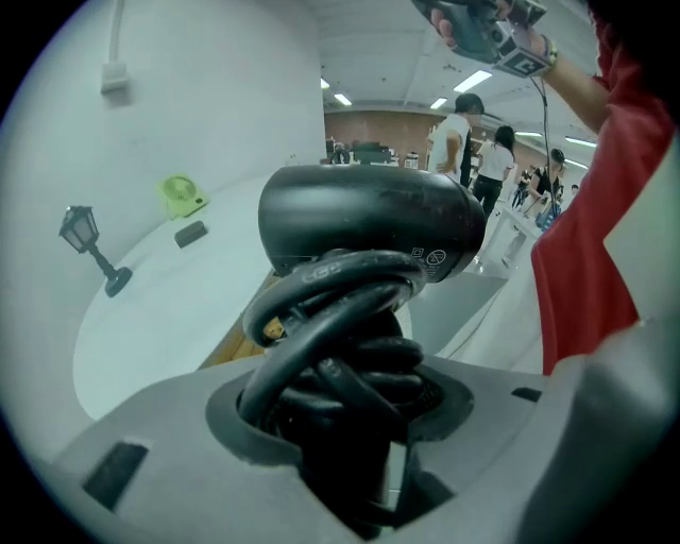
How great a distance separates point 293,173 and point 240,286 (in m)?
0.137

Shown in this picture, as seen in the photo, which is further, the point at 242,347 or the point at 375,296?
the point at 242,347

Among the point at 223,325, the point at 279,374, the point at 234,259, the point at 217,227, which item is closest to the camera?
the point at 279,374

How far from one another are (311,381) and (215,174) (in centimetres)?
93.3

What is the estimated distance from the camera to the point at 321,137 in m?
1.541

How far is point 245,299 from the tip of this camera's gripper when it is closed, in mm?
116

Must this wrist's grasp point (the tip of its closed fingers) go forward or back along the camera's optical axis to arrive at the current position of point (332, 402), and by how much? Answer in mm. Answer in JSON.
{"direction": "back", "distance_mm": 48}

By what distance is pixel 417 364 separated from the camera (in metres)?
0.072

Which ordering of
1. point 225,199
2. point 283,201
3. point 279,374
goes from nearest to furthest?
point 279,374
point 283,201
point 225,199

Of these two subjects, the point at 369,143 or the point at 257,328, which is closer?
the point at 257,328

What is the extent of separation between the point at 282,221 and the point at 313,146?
6.201 ft

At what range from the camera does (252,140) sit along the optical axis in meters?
0.727

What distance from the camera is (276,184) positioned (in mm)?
89

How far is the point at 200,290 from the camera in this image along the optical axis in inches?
6.27

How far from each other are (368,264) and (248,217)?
35.5 cm

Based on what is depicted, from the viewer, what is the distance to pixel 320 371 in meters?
0.060

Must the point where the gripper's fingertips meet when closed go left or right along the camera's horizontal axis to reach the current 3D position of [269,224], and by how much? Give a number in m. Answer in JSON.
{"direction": "left", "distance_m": 0.051}

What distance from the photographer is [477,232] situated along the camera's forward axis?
87 mm

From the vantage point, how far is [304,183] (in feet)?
0.289

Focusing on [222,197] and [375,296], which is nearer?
[375,296]

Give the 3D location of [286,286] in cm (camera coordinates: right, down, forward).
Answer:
(-2.3, 0.7, 6.7)

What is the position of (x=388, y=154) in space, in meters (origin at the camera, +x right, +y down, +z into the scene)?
(0.974, -2.360, 2.763)

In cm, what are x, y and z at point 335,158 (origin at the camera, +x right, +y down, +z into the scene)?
(-12.1, -270.1, 340.3)

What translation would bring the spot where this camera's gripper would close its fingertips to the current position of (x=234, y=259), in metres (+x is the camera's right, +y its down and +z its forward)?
(-0.158, -0.069, 0.093)

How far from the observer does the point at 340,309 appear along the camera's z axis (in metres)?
0.064

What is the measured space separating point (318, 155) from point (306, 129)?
1.232 feet

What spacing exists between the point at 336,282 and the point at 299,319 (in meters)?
0.024
